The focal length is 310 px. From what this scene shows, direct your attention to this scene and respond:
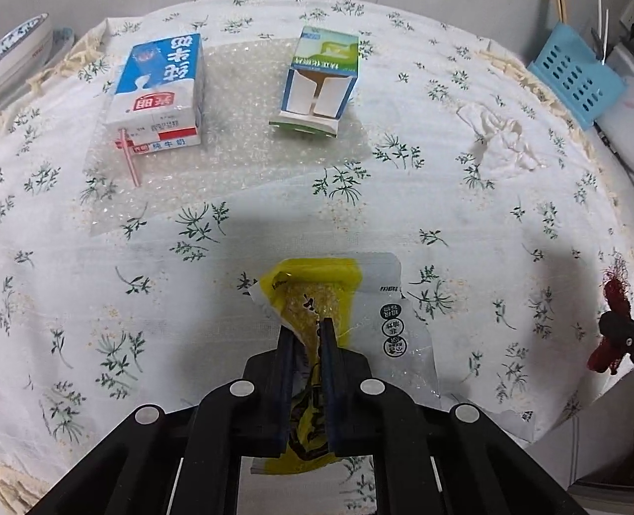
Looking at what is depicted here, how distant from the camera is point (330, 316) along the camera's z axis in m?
0.119

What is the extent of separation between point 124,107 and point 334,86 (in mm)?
149

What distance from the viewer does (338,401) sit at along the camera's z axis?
71 millimetres

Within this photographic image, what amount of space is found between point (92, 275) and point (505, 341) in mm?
298

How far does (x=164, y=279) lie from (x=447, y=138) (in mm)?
263

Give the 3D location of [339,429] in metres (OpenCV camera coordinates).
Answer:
(0.006, 0.040, 0.063)

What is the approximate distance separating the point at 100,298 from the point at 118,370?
49 mm

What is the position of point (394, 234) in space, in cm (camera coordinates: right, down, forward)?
(5.4, -1.6, 20.7)

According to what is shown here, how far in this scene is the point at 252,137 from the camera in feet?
0.720

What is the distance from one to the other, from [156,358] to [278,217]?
0.119 m

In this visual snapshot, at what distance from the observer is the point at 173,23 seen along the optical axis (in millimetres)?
279

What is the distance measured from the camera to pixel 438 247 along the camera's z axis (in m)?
0.209

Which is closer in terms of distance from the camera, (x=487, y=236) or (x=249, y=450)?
(x=249, y=450)

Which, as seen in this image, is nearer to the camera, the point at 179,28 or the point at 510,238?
the point at 510,238

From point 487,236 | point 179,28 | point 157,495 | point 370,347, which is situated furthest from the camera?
point 179,28

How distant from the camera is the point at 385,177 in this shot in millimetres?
224

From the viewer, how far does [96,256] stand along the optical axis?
17.1 cm

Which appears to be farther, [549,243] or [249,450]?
[549,243]

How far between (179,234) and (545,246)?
308 millimetres

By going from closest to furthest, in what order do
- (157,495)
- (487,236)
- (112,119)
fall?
(157,495) → (112,119) → (487,236)

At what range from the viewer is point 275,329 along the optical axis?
0.174 m

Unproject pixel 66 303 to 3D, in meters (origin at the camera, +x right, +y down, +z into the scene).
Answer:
(-0.170, 0.031, 0.156)

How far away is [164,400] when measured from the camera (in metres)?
0.149
